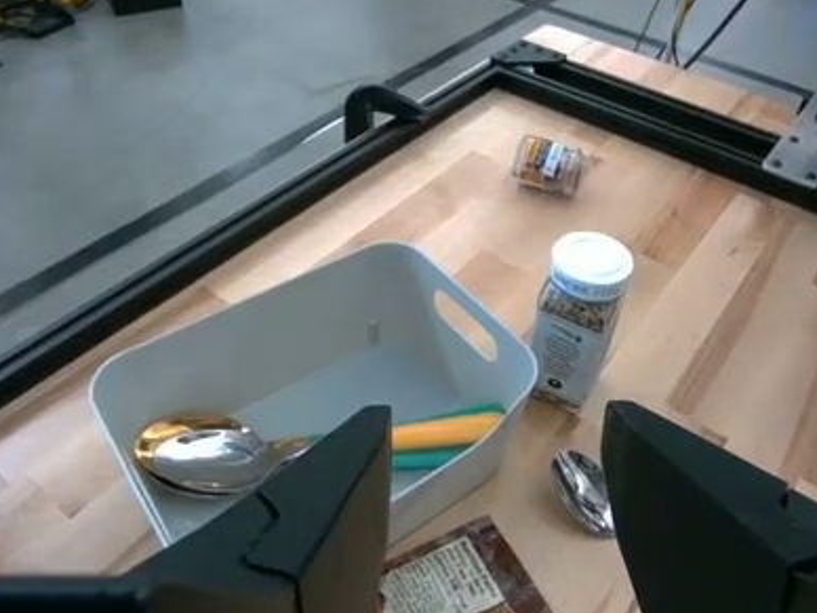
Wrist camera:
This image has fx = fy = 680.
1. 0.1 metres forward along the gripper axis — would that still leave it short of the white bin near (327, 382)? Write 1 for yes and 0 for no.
1
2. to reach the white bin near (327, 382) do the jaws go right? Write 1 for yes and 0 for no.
0
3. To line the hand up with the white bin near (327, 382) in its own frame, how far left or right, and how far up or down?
left 0.081 metres, down 0.134 metres
